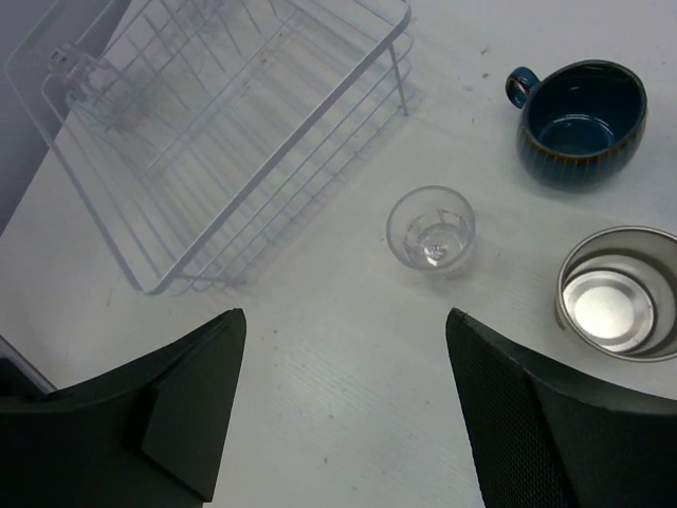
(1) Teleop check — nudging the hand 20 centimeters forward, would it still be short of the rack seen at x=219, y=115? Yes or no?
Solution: Yes
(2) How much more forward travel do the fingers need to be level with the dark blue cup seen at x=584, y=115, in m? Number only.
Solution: 0.225
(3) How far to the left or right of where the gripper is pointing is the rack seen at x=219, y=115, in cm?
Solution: left by 15.2
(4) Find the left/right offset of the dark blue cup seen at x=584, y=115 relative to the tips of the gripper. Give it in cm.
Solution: right by 19.5
